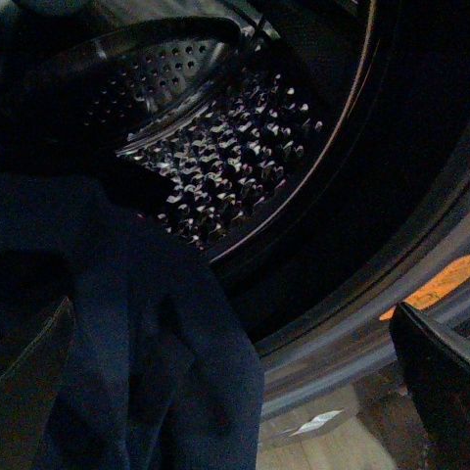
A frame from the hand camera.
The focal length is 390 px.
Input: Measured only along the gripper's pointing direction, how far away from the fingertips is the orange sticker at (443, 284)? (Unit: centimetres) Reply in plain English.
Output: Looks like 10.1 cm.
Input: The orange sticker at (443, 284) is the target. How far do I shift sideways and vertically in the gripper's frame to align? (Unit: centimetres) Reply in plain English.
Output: Aligning the claw with the orange sticker at (443, 284) in the gripper frame takes 13.4 cm to the right and 6.6 cm down.
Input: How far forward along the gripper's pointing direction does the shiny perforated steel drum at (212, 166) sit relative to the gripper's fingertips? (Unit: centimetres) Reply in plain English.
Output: Still 41.9 cm.
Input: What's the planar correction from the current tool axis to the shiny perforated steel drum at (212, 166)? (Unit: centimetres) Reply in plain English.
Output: Move the gripper 1.8 cm to the right and 10.8 cm down.
